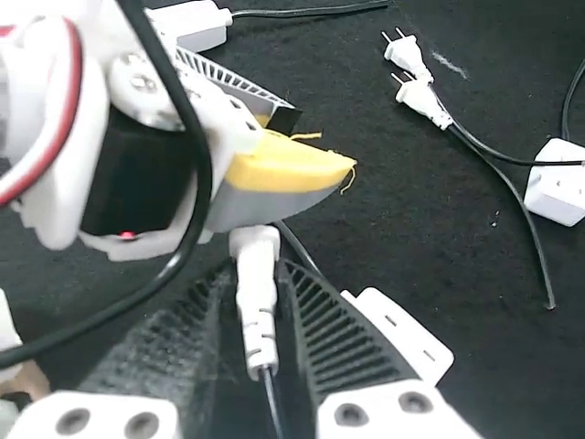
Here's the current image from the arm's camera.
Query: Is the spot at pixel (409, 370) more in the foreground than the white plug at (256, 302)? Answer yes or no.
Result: Yes
